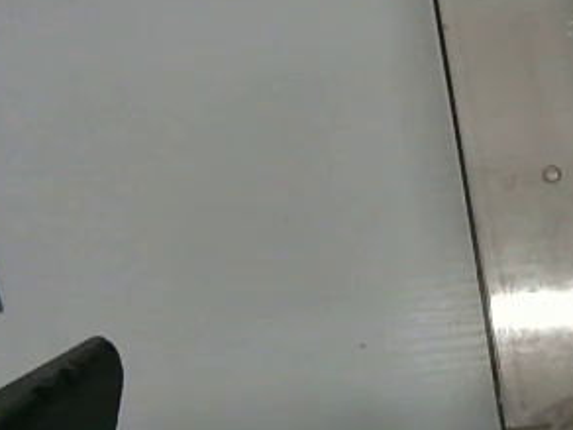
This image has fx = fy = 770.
Query: Which is the far one, the point at 73,203 or the point at 399,305? Answer in a sentence.
Result: In this photo, of the point at 73,203 and the point at 399,305, the more distant one is the point at 73,203.
Query: i need the depth for the point at 224,108
A rough figure will do. Answer in a sentence.
Result: The range from the camera to the point at 224,108 is 0.38 m.
Query: camera to the point at 556,2 distance pls
A rough figure will do. Answer in a sentence.
Result: From where the picture was taken, the point at 556,2 is about 0.35 m away.
Query: Quick one: depth of the point at 334,87? A rough figure will do. Answer in a sentence.
Result: The distance between the camera and the point at 334,87 comes out to 0.37 m.
Query: What's the distance to the point at 252,352 from the camera position? A rough figure will do. Answer in a sentence.
Result: The distance between the lens and the point at 252,352 is 0.35 m.
Query: The point at 483,370 is how far from the camera? A rough figure will do. Answer in a sentence.
Result: From the viewpoint of this photo, the point at 483,370 is 0.33 m away.
